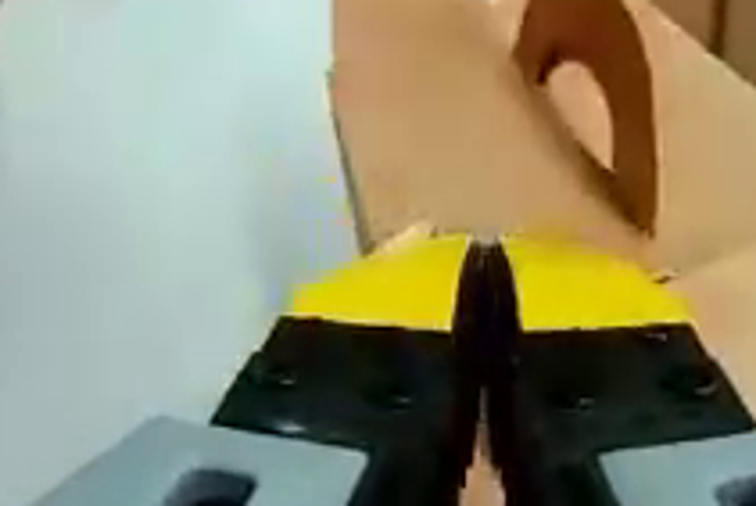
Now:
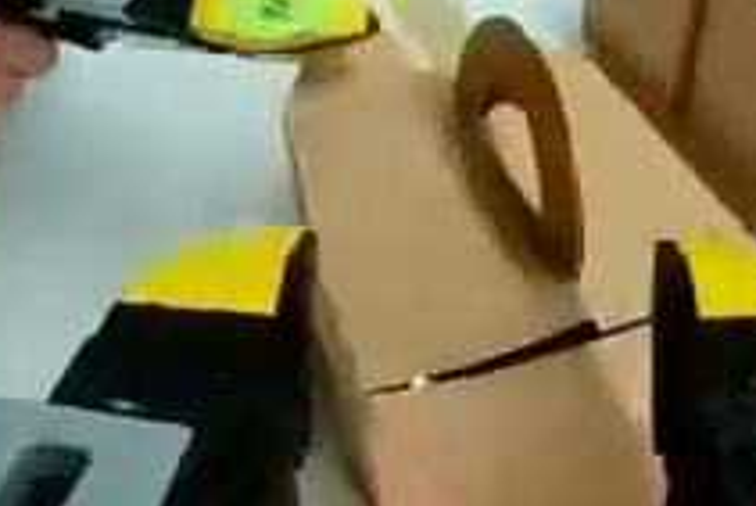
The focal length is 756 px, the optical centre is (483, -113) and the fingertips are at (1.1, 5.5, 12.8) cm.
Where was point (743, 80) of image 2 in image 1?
out of view
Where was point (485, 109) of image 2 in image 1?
[545, 73]
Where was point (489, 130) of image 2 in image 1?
[550, 94]
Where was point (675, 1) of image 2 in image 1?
out of view
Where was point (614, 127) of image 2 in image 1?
[691, 69]
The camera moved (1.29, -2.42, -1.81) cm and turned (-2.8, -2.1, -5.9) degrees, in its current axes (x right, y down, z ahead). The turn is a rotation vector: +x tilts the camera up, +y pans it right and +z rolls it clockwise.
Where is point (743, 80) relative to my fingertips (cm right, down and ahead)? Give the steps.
Match in image 1: out of view, so can't triangulate
Estimated depth: about 28.8 cm
Right of the camera: about 10.6 cm
Down from the camera: about 7.9 cm
Offset = (right, down, depth) - fingertips = (10.6, 7.9, 28.8) - (1.1, 5.5, 12.8) = (9.5, 2.4, 16.0) cm
Between the fingers? no
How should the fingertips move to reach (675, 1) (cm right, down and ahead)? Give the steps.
Match in image 1: out of view, so can't triangulate
Estimated depth: about 32.8 cm
Right of the camera: about 8.6 cm
Down from the camera: about 5.1 cm
Offset = (right, down, depth) - fingertips = (8.6, 5.1, 32.8) - (1.1, 5.5, 12.8) = (7.5, -0.4, 20.0) cm
Between the fingers? no
